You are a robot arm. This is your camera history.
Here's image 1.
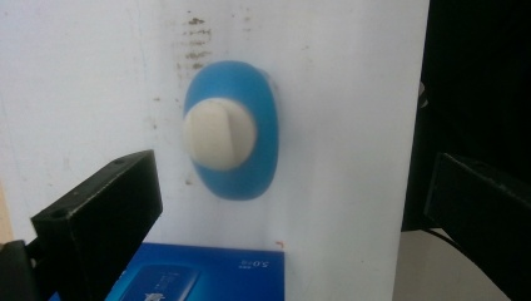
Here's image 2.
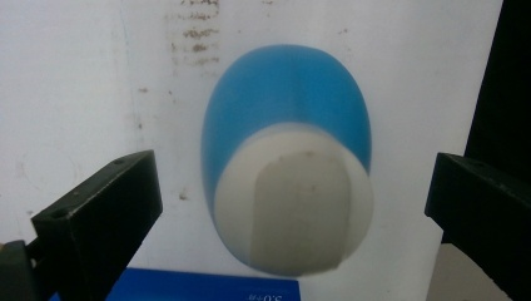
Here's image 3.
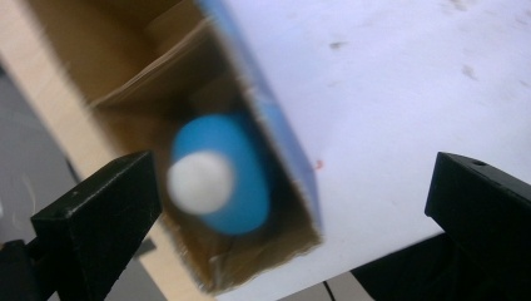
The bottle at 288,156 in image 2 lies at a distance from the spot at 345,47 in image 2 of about 20.7 cm.
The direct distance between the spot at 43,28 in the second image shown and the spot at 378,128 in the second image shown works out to 29.2 cm.
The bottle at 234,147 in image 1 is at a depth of 11.6 cm.
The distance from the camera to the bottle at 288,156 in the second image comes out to 4.2 cm.
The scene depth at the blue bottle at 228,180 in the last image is 14.4 cm.
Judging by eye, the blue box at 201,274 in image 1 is 29.8 cm from the camera.
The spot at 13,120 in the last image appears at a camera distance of 112.8 cm.
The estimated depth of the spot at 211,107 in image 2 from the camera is 23.0 cm.
